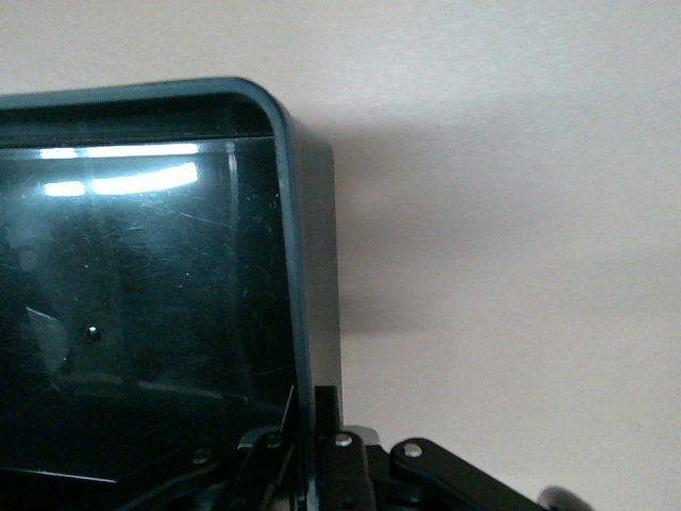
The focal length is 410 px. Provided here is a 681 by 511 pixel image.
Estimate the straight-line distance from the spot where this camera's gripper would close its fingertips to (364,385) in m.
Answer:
0.125

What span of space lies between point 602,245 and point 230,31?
0.797 ft

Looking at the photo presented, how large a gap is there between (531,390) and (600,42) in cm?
20.9

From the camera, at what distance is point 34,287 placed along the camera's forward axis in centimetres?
23.1

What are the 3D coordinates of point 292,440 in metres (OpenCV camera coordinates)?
(-0.015, 0.053, 0.119)

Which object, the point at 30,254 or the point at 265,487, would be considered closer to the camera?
the point at 265,487

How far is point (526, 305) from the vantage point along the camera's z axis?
255 millimetres

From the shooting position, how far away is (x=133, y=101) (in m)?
0.105

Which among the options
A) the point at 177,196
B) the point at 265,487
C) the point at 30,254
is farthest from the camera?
the point at 30,254

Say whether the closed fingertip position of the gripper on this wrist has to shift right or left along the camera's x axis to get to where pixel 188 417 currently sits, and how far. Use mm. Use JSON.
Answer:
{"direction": "left", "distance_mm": 80}

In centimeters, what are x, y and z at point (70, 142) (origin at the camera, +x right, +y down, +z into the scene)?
(-12.7, -5.4, 19.0)

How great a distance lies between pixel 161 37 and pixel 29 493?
0.906ft

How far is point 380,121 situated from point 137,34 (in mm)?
141

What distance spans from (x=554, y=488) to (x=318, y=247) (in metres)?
0.285

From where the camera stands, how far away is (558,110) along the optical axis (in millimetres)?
220

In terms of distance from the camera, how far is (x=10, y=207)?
21.8 cm

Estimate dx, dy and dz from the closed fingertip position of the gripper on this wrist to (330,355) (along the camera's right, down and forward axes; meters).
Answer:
(0.006, -0.020, 0.003)

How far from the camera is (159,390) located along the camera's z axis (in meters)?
0.239

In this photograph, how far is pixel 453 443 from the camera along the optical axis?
0.295 m

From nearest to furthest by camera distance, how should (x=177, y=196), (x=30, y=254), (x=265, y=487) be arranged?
(x=265, y=487) < (x=177, y=196) < (x=30, y=254)

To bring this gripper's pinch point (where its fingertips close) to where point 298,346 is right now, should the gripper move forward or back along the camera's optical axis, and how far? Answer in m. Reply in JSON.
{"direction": "back", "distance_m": 0.043}

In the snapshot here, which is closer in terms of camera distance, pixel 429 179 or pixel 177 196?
pixel 177 196

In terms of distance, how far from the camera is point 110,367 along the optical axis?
240 mm

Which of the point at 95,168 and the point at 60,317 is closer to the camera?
the point at 95,168

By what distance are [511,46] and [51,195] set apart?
0.251m

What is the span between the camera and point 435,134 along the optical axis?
9.00 inches

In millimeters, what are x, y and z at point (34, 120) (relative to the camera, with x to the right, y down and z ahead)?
(-101, -45, 134)
